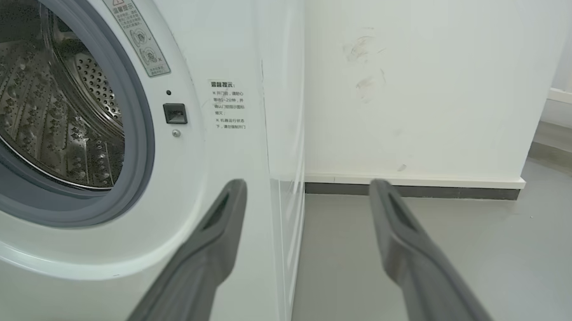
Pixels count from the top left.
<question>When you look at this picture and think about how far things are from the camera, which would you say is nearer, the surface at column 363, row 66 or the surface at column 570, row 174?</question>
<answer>The surface at column 363, row 66.</answer>
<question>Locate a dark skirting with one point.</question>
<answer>column 413, row 189</answer>
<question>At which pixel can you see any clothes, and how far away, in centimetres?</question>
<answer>Not in the image.</answer>
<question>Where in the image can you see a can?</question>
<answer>Not in view.</answer>
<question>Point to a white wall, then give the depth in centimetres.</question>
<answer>column 407, row 73, 84.7 cm</answer>
